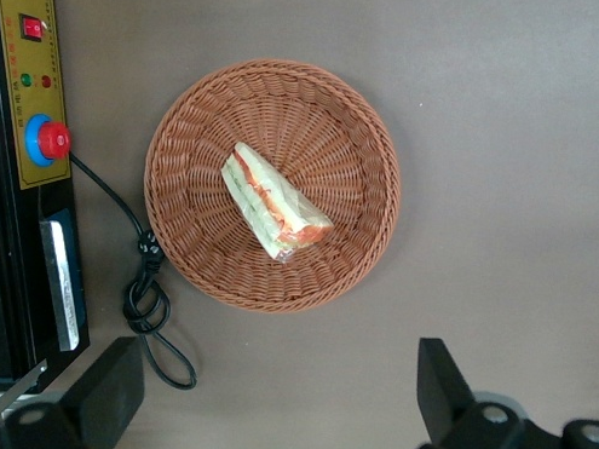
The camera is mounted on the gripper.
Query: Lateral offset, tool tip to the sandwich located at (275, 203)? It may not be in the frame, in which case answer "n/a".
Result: left 3.1cm
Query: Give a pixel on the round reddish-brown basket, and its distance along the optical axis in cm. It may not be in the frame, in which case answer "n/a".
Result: (196, 249), 57.3cm
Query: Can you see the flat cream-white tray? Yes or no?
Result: no
